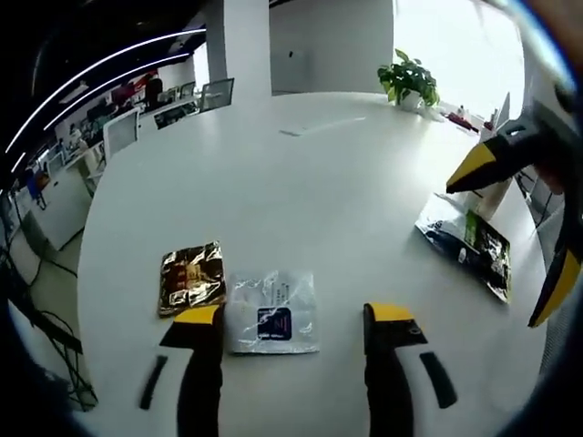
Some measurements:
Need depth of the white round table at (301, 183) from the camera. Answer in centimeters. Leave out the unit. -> 23.1
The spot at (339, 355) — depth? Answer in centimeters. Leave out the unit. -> 9.5
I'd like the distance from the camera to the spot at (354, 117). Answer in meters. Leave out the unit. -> 0.500
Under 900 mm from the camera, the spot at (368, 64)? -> No
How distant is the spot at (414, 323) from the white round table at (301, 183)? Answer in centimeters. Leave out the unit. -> 19.2
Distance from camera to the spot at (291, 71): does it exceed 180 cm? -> Yes
